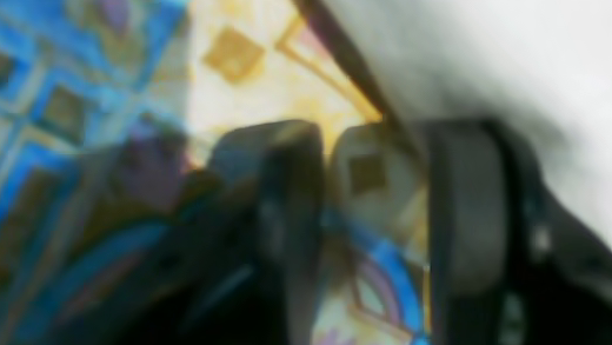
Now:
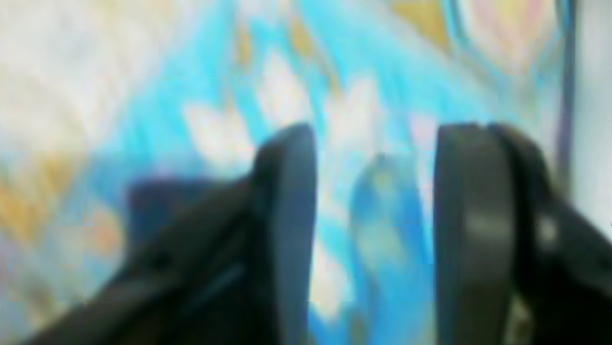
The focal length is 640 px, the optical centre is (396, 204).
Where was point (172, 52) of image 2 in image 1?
out of view
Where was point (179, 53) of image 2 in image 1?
out of view
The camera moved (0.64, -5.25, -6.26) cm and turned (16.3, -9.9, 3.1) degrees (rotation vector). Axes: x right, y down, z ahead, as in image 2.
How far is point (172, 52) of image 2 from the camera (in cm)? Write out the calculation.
Match in image 1: out of view, so can't triangulate
Depth ≈ 14.9 cm
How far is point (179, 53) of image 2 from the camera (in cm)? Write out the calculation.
Match in image 1: out of view, so can't triangulate
Depth ≈ 14.9 cm
